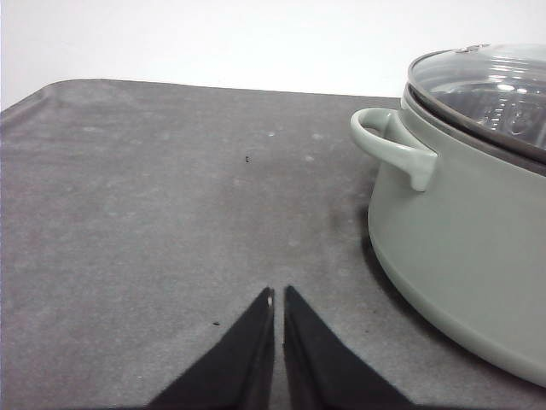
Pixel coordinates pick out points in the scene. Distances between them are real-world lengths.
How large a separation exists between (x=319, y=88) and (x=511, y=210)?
58.4cm

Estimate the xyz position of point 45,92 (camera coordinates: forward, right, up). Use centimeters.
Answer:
(63.4, -38.8, 18.2)

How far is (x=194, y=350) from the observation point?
0.243 meters

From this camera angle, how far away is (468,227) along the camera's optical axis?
0.207 m

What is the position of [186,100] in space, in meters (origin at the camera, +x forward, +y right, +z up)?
(0.644, -0.162, 0.173)

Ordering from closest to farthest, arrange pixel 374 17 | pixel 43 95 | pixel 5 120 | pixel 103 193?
pixel 103 193, pixel 5 120, pixel 43 95, pixel 374 17

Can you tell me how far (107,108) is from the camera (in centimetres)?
58.8

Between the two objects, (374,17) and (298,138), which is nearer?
(298,138)

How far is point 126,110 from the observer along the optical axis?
1.923 feet

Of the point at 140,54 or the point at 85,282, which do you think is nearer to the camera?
the point at 85,282

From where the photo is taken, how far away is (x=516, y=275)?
7.69 inches

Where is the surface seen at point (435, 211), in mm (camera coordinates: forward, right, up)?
(223, 87, -4)

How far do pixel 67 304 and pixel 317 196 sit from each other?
247mm

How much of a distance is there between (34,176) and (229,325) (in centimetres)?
28.9

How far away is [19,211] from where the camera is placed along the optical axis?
354 millimetres

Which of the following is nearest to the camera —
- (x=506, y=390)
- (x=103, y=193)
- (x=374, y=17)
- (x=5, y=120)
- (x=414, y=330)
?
(x=506, y=390)

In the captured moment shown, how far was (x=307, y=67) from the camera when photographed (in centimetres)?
70.6

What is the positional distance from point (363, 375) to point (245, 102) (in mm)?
617

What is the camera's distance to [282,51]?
0.690 metres

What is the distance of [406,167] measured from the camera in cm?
22.2

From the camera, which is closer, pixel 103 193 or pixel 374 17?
pixel 103 193

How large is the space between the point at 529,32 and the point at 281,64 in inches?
17.36
